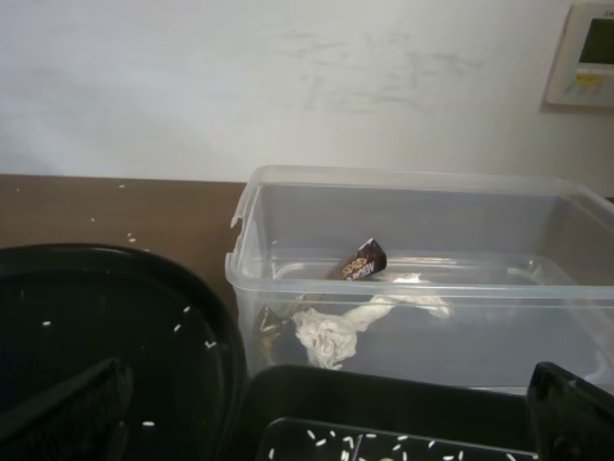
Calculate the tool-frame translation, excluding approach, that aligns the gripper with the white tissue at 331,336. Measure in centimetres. right 0.2; down 10.3
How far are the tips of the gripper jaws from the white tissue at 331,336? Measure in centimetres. 17.7
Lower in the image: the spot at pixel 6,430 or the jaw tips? the spot at pixel 6,430
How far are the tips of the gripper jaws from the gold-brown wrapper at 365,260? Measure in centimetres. 30.2
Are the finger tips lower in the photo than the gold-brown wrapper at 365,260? yes
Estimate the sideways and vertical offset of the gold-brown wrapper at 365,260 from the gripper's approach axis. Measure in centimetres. right 3.4; down 12.0
